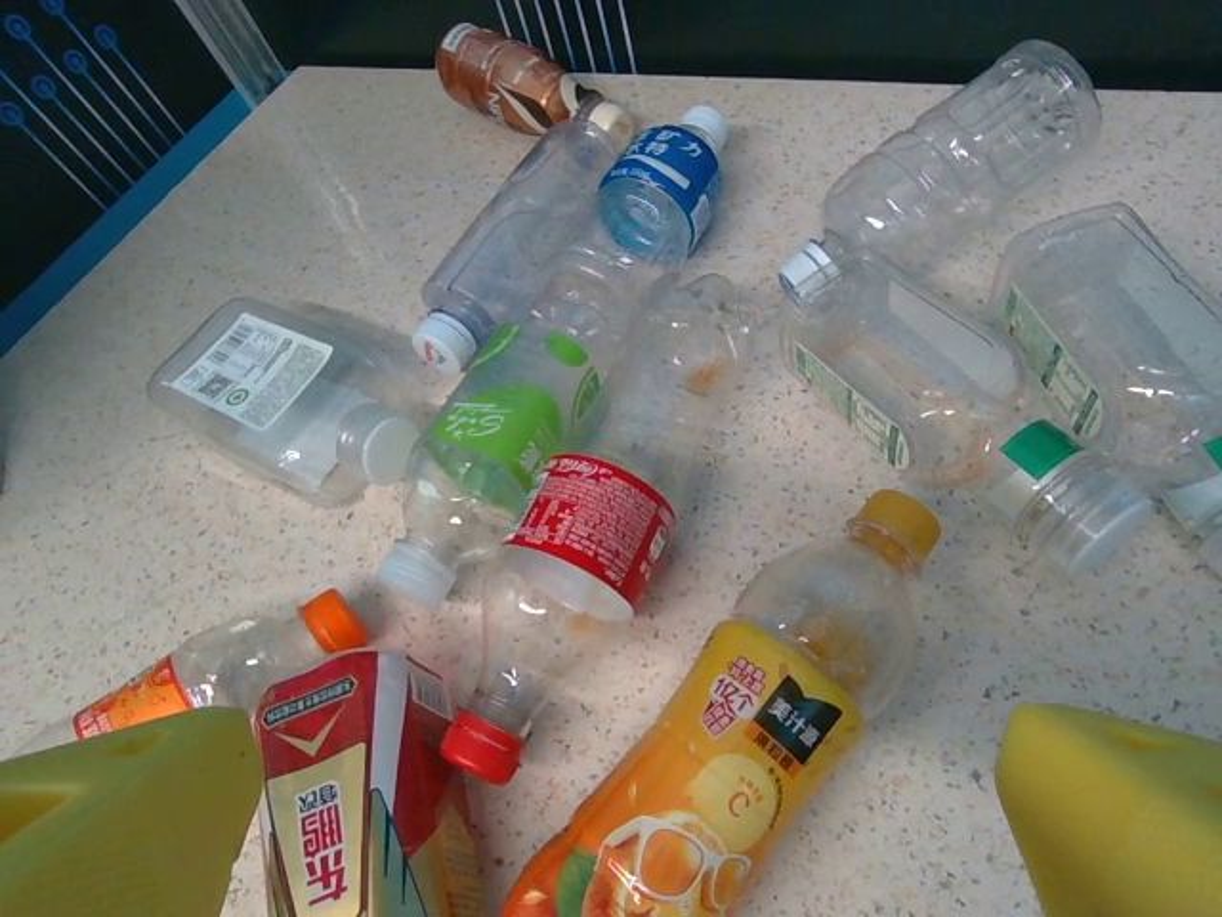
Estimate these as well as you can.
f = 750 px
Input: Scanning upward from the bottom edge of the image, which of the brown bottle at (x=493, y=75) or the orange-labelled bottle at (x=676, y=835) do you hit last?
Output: the brown bottle
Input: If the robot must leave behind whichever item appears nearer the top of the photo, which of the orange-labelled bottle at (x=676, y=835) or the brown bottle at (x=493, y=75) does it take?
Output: the orange-labelled bottle
